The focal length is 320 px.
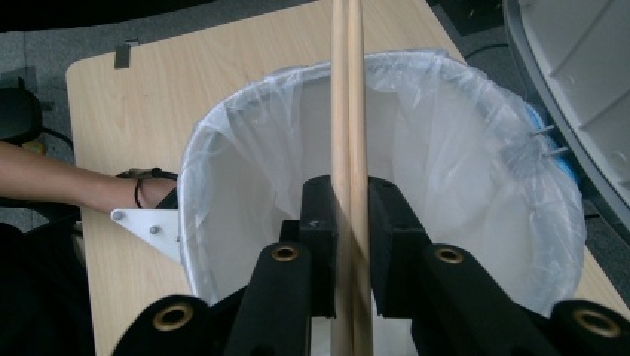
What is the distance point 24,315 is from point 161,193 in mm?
262

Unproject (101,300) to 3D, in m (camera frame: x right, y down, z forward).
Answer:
(-0.250, 0.144, 0.377)

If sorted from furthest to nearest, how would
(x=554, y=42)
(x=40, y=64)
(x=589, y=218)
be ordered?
(x=40, y=64)
(x=589, y=218)
(x=554, y=42)

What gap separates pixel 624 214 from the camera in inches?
5.88

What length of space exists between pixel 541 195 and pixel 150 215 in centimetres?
26.5

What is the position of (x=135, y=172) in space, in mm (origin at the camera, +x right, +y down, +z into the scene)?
(-190, -5, 342)

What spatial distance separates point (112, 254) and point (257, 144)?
0.297m

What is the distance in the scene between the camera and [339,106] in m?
0.109

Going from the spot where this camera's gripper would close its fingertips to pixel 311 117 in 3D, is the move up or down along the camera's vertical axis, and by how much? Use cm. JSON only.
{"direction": "up", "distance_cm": 5.1}

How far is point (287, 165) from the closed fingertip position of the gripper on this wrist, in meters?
0.154

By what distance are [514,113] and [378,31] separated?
398mm

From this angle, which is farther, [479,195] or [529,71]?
[479,195]

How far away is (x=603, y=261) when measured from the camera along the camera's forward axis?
1081 mm

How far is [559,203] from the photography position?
6.83 inches

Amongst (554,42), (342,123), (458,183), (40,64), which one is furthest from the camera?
(40,64)

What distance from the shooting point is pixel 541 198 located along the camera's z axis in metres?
0.180

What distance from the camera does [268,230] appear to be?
0.937 ft

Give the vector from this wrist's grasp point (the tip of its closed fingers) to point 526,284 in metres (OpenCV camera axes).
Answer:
(0.103, 0.049, 0.056)

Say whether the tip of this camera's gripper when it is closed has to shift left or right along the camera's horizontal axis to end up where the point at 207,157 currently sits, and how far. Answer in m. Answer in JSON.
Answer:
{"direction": "left", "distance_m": 0.071}

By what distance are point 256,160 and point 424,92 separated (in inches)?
4.95

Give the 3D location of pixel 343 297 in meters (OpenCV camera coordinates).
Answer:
(0.008, 0.033, 0.088)

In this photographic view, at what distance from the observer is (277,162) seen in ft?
0.827

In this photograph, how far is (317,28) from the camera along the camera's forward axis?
1.748 feet

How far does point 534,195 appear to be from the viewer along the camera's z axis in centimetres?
18.3

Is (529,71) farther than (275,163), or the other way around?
(275,163)

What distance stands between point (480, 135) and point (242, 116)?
0.154 metres

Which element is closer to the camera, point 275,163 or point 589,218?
point 275,163
